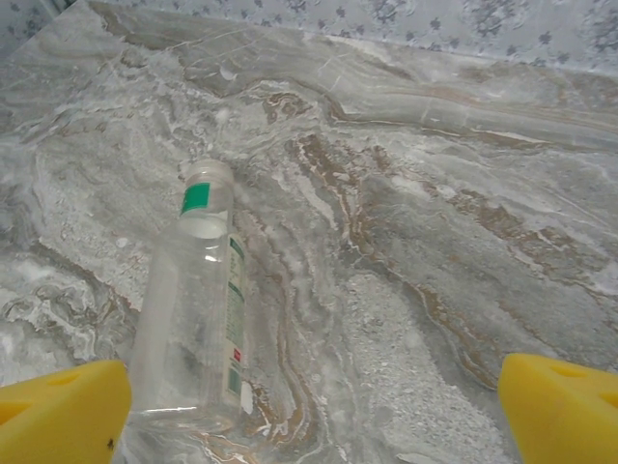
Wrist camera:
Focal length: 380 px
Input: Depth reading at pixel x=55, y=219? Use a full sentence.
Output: The estimated depth of pixel x=55, y=219 from the camera is 0.360 m.
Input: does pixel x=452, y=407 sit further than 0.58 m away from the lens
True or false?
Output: False
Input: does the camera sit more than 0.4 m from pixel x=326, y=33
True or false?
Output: True
